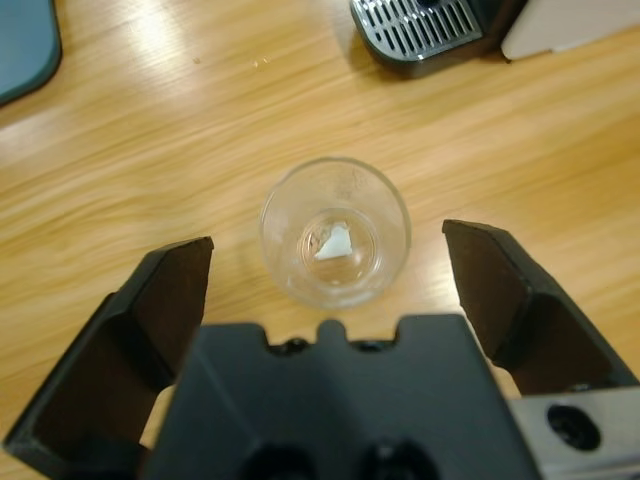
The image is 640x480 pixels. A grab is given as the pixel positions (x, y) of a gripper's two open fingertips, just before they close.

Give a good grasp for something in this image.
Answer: [[258, 240], [408, 278]]

